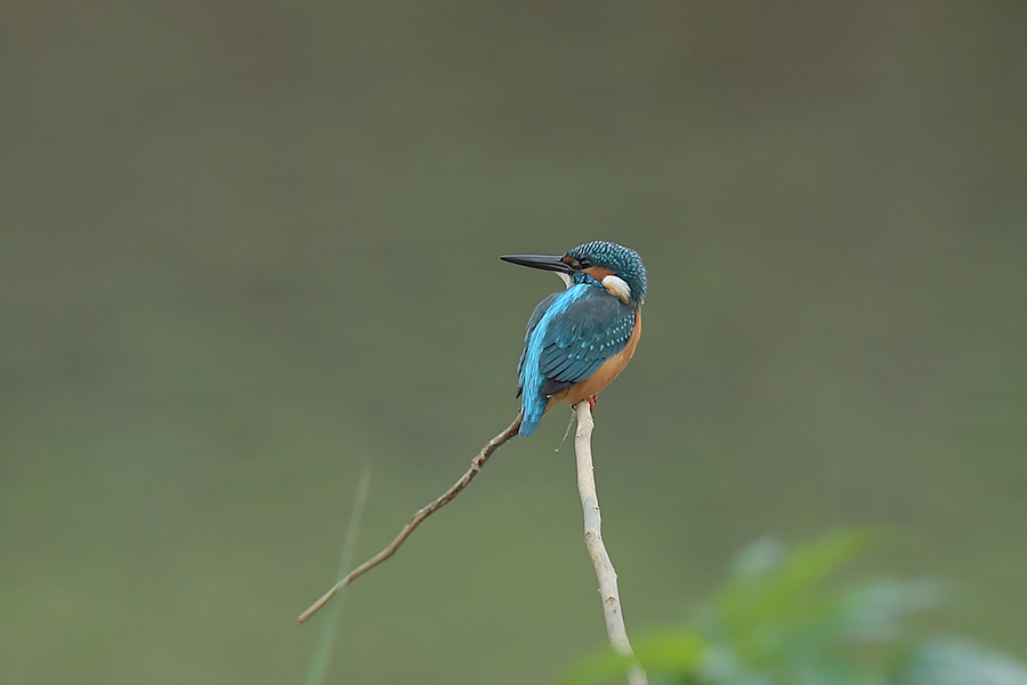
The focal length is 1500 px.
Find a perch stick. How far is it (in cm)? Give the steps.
Position in the image: (420, 517)
Endpoints: (301, 622), (520, 419)
Apparent span = √((520 - 301)² + (622 - 419)²) = 299 px
Real span ≈ 14.0 cm
Distance = focal length × real span / apparent span = 1500 × 14.0 / 299 = 70.2 cm
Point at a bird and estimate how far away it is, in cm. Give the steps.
Position in the image: (580, 327)
Endpoints: (525, 436), (616, 244)
Apparent span = √((616 - 525)² + (436 - 244)²) = 212 px
Real span ≈ 12.5 cm
Distance = focal length × real span / apparent span = 1500 × 12.5 / 212 = 88.4 cm
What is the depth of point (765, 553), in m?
0.438
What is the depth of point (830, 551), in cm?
42.1
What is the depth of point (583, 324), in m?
0.874
